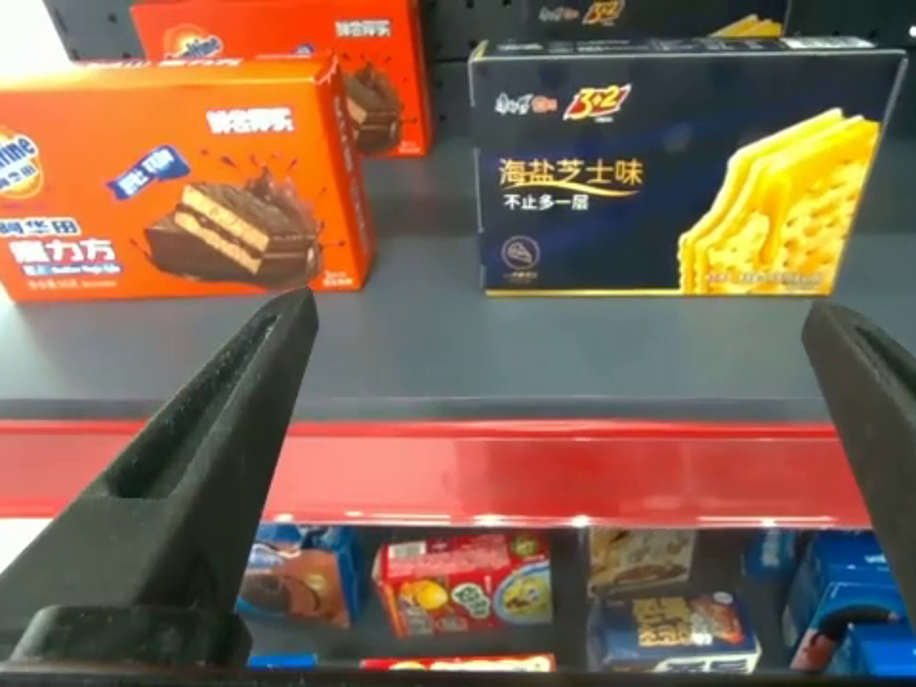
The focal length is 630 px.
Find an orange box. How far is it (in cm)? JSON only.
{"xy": [144, 180], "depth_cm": 25.9}
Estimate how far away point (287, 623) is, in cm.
58.7
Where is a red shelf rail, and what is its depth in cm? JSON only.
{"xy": [546, 474], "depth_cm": 23.2}
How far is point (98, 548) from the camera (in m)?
0.070
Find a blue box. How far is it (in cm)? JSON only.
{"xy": [844, 588], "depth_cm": 48.7}
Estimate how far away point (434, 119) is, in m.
0.445
